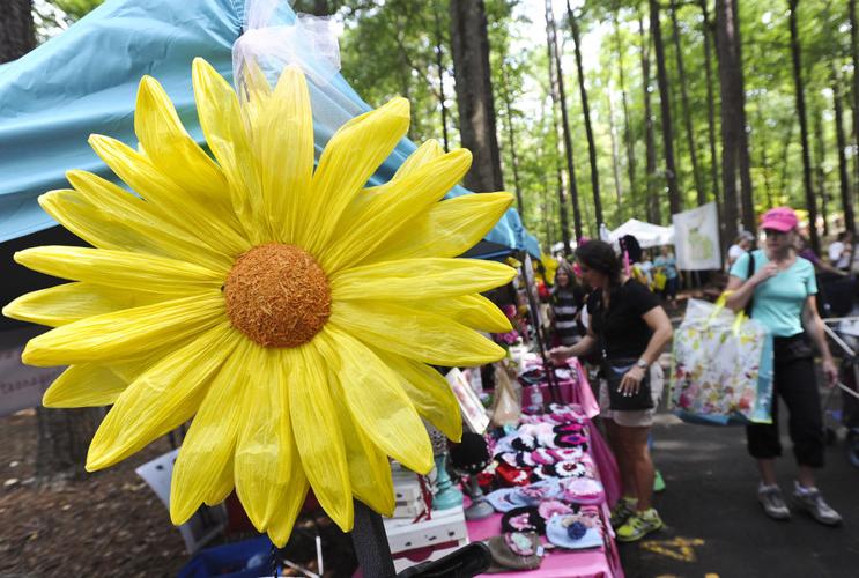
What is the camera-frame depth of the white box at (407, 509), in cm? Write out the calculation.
Edge pixels: (394, 511), (425, 506)
Actual size across the view ≈ 11.9 cm
Size in the image = sqrt((425 - 394)^2 + (511 - 506)^2) = 31 px
Focal length ≈ 510 px
Distance = focal length * actual size / size in the image = 510 * 11.9 / 31 = 195.8 cm
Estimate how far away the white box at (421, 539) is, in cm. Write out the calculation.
Edge pixels: (389, 546), (467, 528)
Actual size across the view ≈ 29.3 cm
Size in the image = sqrt((467 - 389)^2 + (546 - 528)^2) = 80 px
Distance = focal length * actual size / size in the image = 510 * 29.3 / 80 = 186.8 cm
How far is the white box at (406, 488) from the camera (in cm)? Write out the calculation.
Edge pixels: (400, 471), (400, 504)
Actual size across the view ≈ 12.3 cm
Size in the image = 504 - 471 = 33 px
Distance = focal length * actual size / size in the image = 510 * 12.3 / 33 = 190.1 cm
